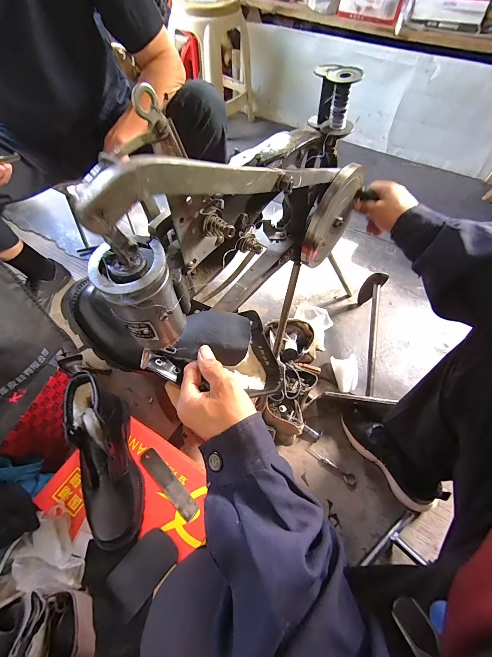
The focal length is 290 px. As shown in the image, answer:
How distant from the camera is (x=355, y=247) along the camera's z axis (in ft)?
3.642

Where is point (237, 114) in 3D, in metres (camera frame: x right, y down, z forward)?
(-0.046, -1.172, 1.581)

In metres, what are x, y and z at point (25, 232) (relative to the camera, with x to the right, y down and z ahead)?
(-0.809, -0.352, 1.054)

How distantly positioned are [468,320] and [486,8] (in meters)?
1.137

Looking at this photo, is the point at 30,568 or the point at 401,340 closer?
the point at 30,568

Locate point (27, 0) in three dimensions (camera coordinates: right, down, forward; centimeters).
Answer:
(-37.7, -56.6, 49.7)

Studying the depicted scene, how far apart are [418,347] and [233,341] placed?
28.42 inches

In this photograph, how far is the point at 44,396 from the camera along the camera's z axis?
558 mm

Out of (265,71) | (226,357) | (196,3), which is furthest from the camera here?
(265,71)

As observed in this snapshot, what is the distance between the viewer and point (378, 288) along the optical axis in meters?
0.838

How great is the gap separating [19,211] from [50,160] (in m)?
0.526

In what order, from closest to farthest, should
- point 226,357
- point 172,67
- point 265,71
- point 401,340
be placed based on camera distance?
point 226,357 → point 172,67 → point 401,340 → point 265,71

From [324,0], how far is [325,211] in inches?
49.32

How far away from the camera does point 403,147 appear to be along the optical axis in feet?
4.482

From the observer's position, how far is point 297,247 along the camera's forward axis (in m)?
0.507

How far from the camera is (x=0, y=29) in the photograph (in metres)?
0.515

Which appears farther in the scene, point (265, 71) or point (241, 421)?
point (265, 71)

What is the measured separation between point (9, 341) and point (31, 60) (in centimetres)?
55.1

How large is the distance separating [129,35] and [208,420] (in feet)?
2.553

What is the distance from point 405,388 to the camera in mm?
800

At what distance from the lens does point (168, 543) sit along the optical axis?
51.9 centimetres

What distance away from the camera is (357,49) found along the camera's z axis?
1.180 m

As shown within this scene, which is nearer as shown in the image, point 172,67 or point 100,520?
point 100,520
